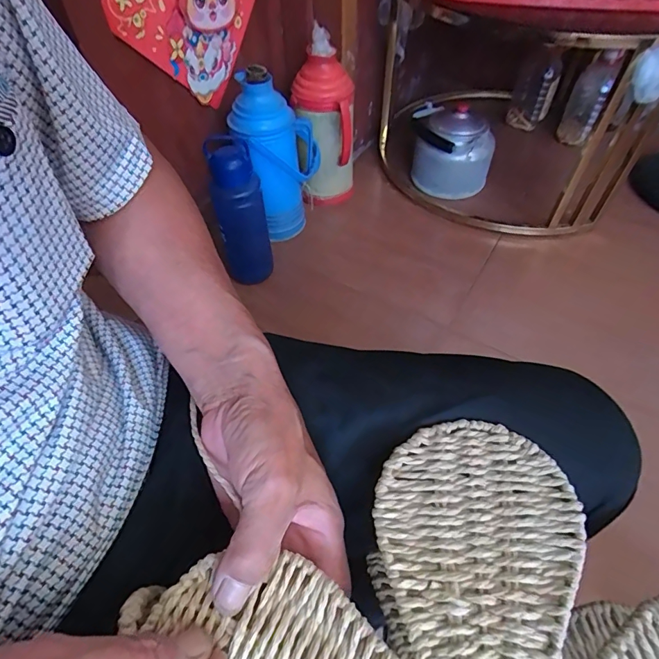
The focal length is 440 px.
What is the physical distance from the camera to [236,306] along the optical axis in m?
0.31

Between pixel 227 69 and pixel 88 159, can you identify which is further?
pixel 227 69

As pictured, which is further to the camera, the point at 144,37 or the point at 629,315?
the point at 629,315

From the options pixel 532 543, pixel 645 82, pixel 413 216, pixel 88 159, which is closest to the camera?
pixel 532 543

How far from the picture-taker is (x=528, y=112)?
145.2cm

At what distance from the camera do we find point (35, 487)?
0.770 feet

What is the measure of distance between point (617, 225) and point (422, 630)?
1213 millimetres

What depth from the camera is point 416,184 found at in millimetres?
1252

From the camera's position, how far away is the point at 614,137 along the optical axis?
1.27 m

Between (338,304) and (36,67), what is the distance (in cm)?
81.8

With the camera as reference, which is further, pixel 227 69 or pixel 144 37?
pixel 227 69

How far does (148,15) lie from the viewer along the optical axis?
77.0 cm

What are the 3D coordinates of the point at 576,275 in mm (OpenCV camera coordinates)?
(596, -131, 1056)

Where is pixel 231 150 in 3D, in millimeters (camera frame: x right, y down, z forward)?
(-183, -332, 816)

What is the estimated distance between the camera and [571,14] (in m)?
0.88

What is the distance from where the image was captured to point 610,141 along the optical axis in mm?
1293

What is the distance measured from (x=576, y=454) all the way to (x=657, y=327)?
872 mm

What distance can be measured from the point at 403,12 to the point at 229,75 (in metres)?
0.47

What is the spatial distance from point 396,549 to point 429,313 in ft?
2.63

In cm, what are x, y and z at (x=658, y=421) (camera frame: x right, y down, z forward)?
(62.2, 17.4, 82.8)

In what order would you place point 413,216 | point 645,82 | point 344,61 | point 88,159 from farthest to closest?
point 413,216 > point 344,61 > point 645,82 > point 88,159

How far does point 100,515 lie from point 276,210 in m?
0.88

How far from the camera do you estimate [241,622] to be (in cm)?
23.0
